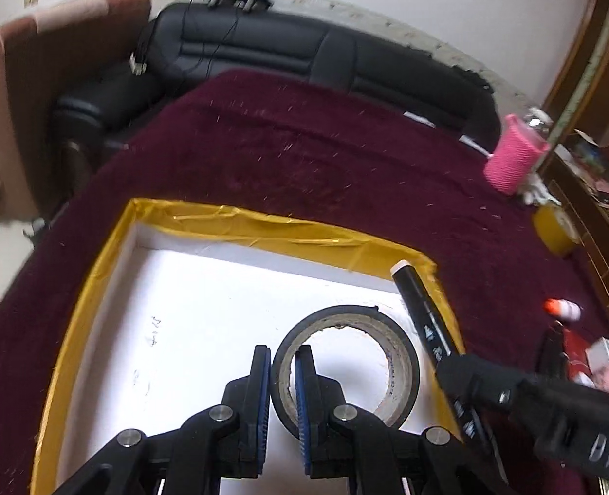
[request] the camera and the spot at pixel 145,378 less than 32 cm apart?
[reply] yes
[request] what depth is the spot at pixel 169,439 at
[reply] 6.2 cm
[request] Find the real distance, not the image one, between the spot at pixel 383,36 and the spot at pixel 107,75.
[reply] 133.5 cm
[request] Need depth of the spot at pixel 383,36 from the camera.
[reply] 124.2 cm
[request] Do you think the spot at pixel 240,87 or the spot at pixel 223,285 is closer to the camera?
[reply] the spot at pixel 223,285
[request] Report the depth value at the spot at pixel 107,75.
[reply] 93.8 cm
